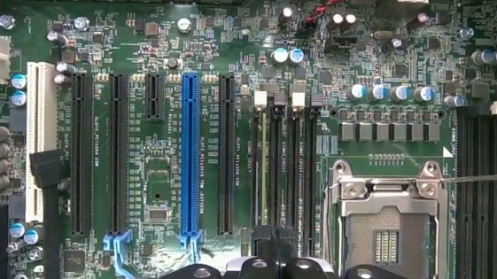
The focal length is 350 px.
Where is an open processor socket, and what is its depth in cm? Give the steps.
Position in the image: (387, 233)
Opposite edges: (324, 224), (447, 226)
Span in the image = √((447 - 324)² + (226 - 224)²) = 123 px
True span ≈ 7.5 cm
Depth = focal length · true span / span in the image = 350 · 7.5 / 123 = 21.3 cm
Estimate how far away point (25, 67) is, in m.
0.197
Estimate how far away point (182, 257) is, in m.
0.202
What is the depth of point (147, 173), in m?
0.201
